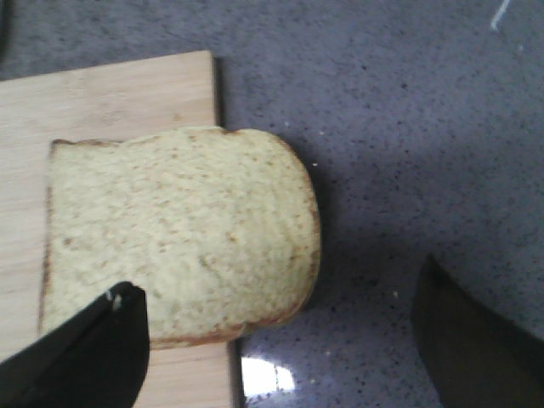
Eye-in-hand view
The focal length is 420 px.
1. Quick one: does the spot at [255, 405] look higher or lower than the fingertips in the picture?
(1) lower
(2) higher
1
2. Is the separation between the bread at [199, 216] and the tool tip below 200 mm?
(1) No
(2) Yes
2
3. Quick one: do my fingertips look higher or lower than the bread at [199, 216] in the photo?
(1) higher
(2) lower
2
